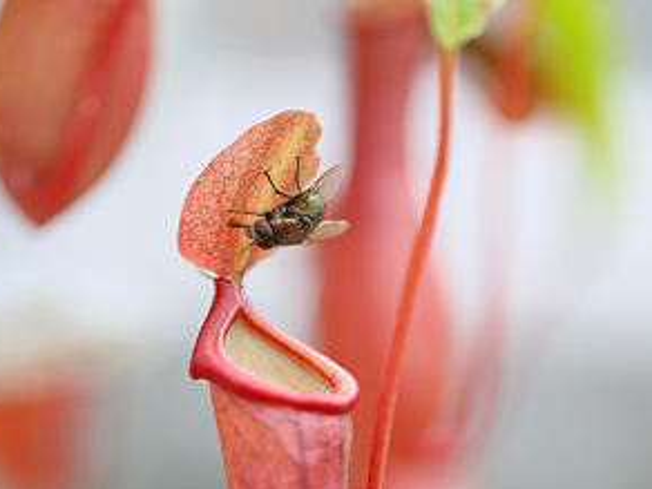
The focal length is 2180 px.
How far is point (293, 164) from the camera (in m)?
0.177
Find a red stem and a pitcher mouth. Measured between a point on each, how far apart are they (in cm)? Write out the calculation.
Red stem: at (391, 405), depth ≈ 18.1 cm
Pitcher mouth: at (266, 358), depth ≈ 18.3 cm
Gap across the image ≈ 1.1 cm
Depth gap = 18.3 − 18.1 = 0.2 cm
Total distance = √(gap across the image² + depth gap²) = √(1.1² + 0.2²) = 1.1 cm
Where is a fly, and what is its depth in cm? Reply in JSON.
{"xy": [295, 215], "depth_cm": 18.7}
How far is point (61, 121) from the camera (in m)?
0.201
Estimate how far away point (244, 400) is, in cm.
17.6
